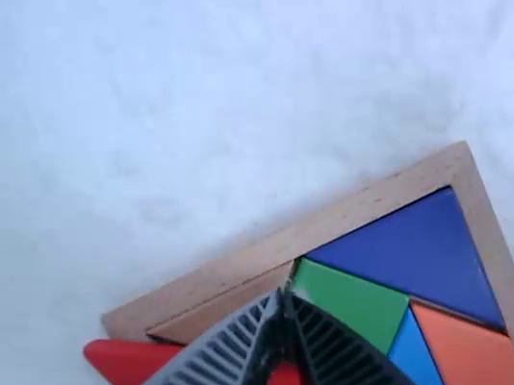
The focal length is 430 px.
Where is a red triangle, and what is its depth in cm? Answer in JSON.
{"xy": [120, 361], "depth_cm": 12.8}
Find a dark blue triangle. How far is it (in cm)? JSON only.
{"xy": [414, 247], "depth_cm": 12.8}
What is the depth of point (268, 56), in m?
0.128
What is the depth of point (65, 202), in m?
0.129
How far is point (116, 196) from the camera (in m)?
0.130
